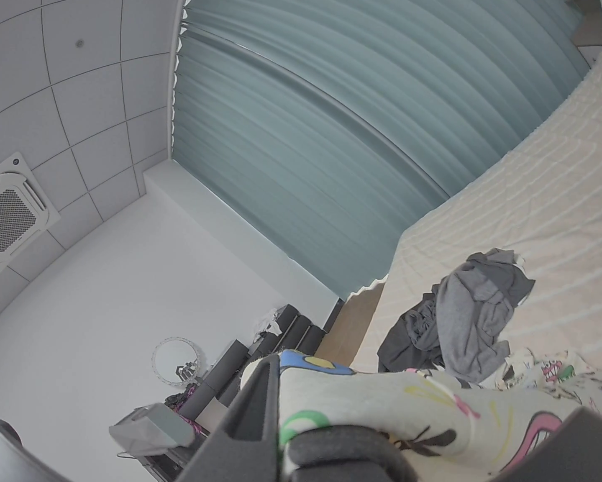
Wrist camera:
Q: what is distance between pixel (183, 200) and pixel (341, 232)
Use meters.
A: Best guess: 1.843m.
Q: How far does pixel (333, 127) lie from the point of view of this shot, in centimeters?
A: Somewhere near 139.3cm.
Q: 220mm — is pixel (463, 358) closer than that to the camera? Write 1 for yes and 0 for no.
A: 0
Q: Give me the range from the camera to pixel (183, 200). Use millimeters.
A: That's 2320mm.
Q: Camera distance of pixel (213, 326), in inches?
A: It's roughly 83.5in from the lens.
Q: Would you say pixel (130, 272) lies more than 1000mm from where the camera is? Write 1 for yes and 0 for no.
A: 1
